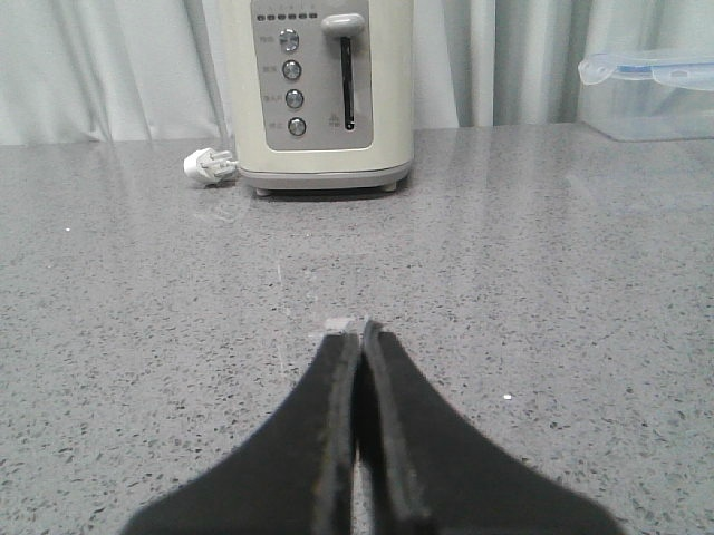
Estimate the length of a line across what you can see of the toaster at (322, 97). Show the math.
Actual size ≈ 13.9 cm
Edge pixels: (231, 97), (412, 97)
Apparent size = 412 − 231 = 181 px
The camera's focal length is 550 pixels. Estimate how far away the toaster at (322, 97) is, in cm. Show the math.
Depth = focal length × actual size ÷ apparent size = 550 × 13.9 ÷ 181 = 42.2 cm
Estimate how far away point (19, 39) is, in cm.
63.5
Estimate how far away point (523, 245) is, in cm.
35.5
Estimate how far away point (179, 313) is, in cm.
29.7
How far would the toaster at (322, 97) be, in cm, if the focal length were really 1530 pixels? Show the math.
Depth = focal length × actual size ÷ apparent size = 1530 × 13.9 ÷ 181 = 117.5 cm
